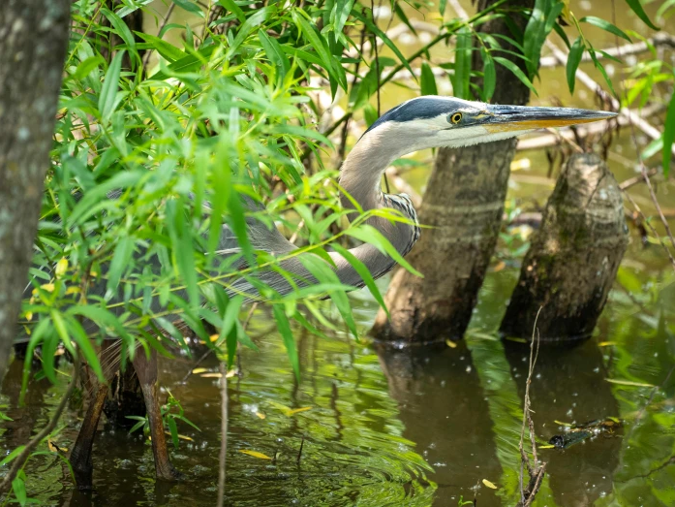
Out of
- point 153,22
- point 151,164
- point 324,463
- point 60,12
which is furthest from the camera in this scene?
point 153,22

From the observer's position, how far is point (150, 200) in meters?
3.11

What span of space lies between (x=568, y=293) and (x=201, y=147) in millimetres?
5746

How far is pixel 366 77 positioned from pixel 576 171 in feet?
5.90

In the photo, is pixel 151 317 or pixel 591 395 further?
pixel 591 395

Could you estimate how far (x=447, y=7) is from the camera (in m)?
15.6

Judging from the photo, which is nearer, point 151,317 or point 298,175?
point 151,317

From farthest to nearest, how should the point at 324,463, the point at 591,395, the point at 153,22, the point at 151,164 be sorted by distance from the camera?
the point at 153,22
the point at 591,395
the point at 324,463
the point at 151,164

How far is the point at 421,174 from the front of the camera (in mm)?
12979

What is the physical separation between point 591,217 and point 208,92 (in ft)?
16.2

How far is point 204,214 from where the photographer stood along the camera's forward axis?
4327mm

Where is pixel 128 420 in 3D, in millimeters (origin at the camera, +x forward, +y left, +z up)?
(6828, 813, -647)

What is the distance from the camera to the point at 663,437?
6.77 m

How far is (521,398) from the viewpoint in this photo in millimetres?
7563

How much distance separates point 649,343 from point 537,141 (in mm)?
3767

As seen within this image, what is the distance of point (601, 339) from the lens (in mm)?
8793

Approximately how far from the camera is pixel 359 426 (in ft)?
22.4

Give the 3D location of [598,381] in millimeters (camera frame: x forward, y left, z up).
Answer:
(7899, -1179, -576)

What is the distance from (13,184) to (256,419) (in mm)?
4217

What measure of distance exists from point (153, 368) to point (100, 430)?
0.83m

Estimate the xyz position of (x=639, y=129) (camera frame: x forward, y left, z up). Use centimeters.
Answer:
(1393, -240, 99)

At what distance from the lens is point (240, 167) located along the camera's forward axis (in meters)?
3.27

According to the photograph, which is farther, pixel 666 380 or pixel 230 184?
pixel 666 380
